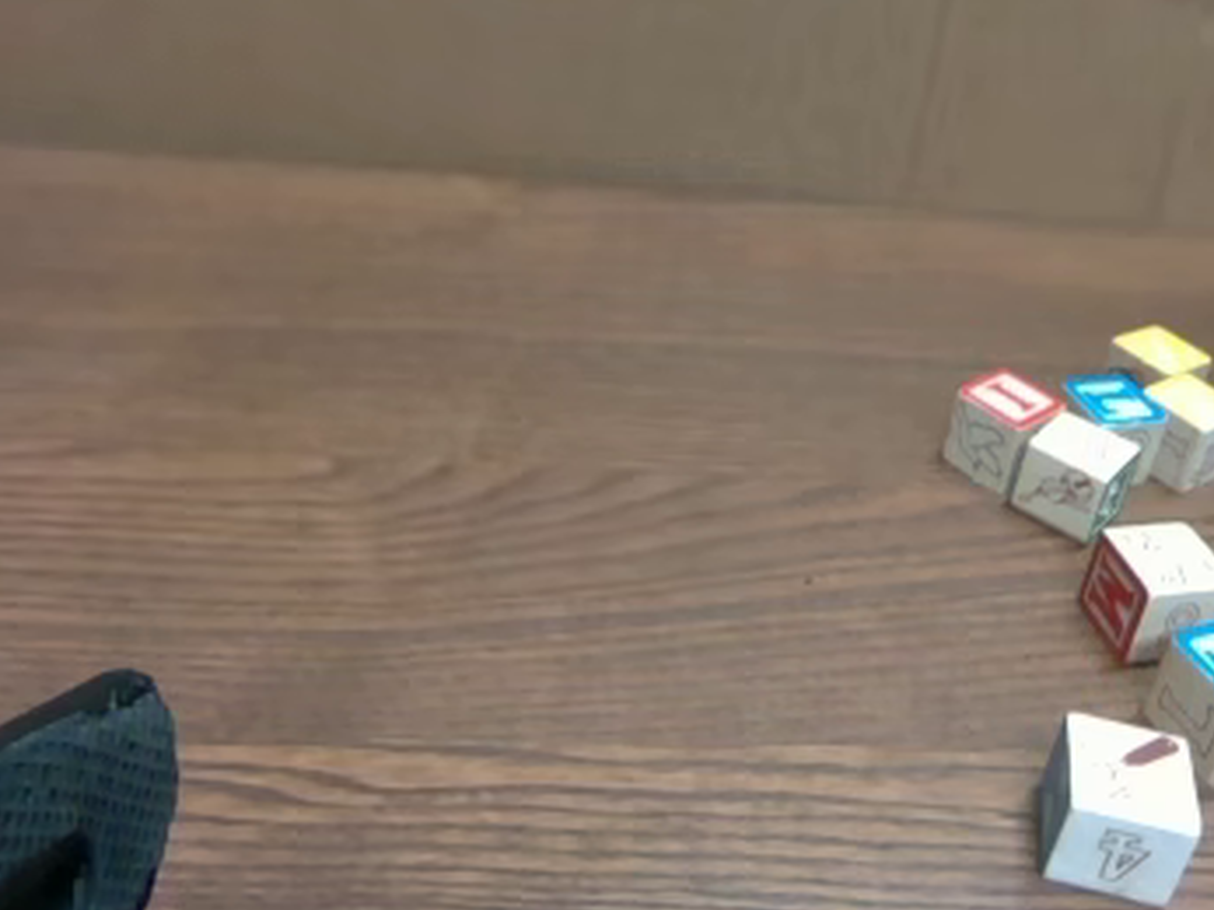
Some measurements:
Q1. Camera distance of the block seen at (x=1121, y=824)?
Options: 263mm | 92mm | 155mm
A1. 263mm

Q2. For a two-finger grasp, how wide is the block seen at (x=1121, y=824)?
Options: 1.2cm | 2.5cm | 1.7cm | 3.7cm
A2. 3.7cm

